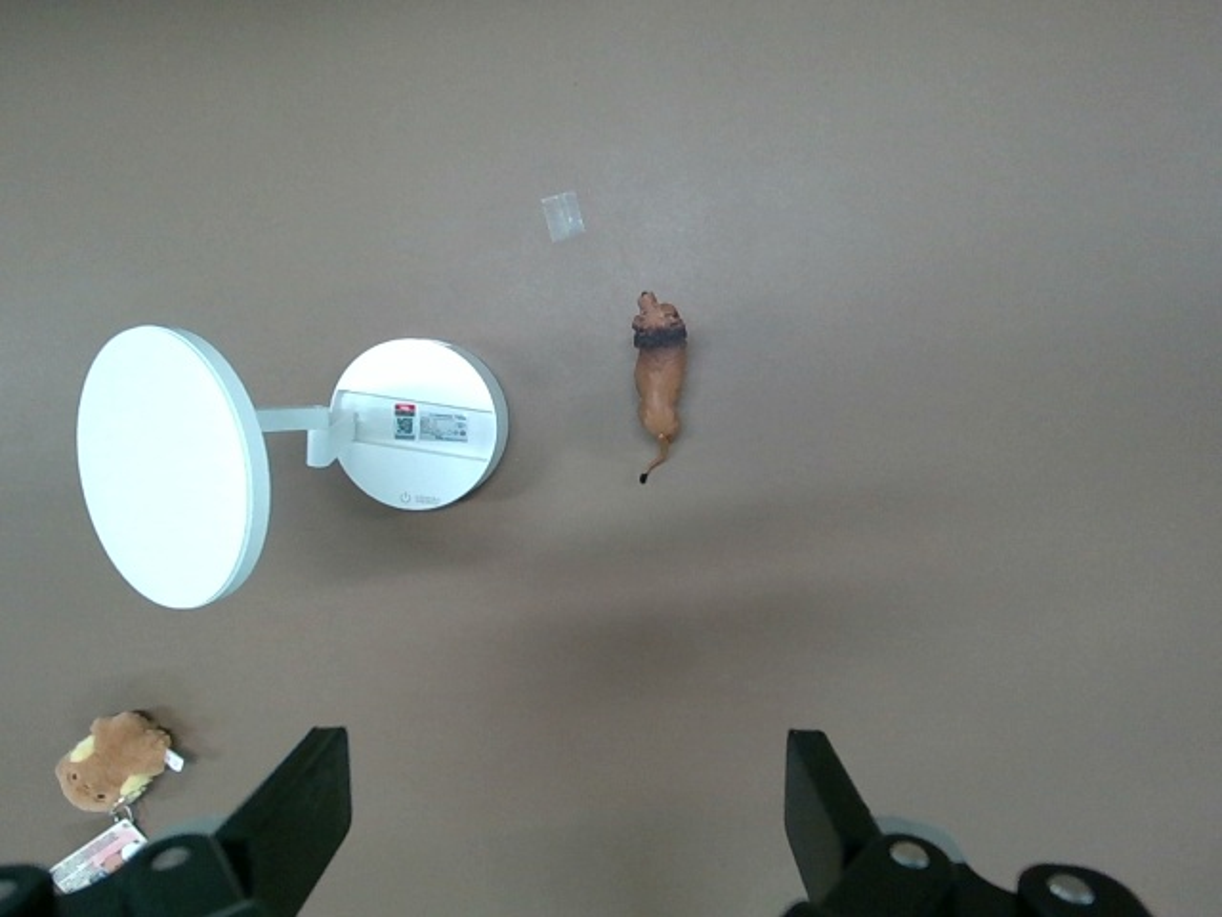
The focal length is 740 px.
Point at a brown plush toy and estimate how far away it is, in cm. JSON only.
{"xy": [111, 765], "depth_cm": 56.6}
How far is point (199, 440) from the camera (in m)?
0.29
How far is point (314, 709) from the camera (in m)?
0.58
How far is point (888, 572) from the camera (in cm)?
53.0
